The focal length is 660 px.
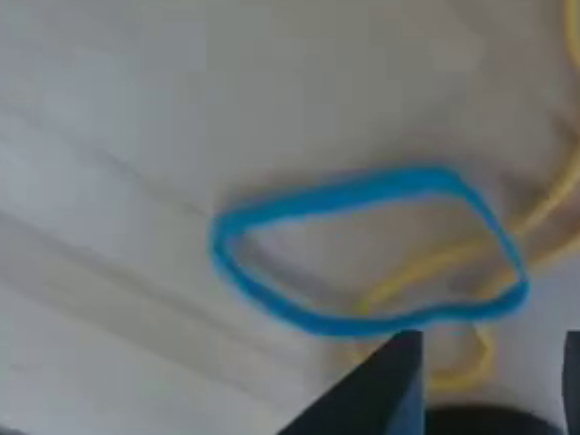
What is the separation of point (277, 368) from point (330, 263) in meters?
0.048

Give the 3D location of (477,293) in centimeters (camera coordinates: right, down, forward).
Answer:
(4.6, 1.9, 15.5)

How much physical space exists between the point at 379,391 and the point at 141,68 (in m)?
0.074

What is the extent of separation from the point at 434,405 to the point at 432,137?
10.1cm

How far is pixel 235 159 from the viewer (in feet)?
0.437

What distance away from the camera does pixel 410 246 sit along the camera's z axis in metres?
0.146

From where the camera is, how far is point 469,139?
0.123 metres

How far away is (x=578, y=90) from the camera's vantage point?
0.112 m

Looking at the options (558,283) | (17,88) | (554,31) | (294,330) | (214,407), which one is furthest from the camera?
(214,407)

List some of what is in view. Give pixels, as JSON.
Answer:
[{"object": "blue band", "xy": [365, 273]}]

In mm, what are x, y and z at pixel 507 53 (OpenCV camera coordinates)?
(37, -28, 109)

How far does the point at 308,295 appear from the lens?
0.529 feet

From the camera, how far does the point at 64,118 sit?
0.131 metres

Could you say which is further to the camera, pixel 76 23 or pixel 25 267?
pixel 25 267

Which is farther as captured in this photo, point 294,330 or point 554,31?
point 294,330

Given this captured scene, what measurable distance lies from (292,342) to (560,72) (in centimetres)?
10.0

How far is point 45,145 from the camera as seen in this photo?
13.6 cm

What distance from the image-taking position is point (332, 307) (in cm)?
16.5
